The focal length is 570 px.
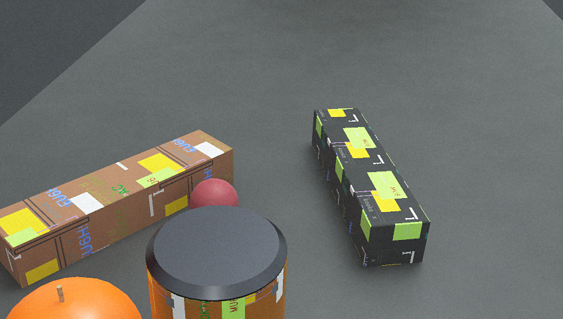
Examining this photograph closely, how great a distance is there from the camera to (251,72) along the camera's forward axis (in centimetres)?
74.7

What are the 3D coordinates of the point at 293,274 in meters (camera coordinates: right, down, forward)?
(0.009, 0.086, 0.422)

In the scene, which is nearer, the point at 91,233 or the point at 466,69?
the point at 91,233

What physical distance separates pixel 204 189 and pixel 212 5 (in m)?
0.63

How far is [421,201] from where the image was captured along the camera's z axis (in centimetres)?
50.8

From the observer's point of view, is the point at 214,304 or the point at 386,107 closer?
the point at 214,304

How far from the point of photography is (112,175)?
0.46 meters

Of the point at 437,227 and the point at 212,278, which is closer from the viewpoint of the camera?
the point at 212,278

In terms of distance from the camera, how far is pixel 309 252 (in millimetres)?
443

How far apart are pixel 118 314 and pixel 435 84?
549 millimetres

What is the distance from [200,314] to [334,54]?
2.039ft

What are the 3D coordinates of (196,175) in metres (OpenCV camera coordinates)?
(-0.073, 0.014, 0.482)

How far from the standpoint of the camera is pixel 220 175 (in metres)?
0.50

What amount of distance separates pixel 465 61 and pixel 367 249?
0.48 metres

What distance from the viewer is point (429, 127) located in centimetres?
63.0

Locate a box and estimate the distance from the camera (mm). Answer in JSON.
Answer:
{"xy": [369, 190], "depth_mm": 449}

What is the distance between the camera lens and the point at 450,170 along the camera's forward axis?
0.56 metres

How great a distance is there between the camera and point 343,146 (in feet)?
1.67
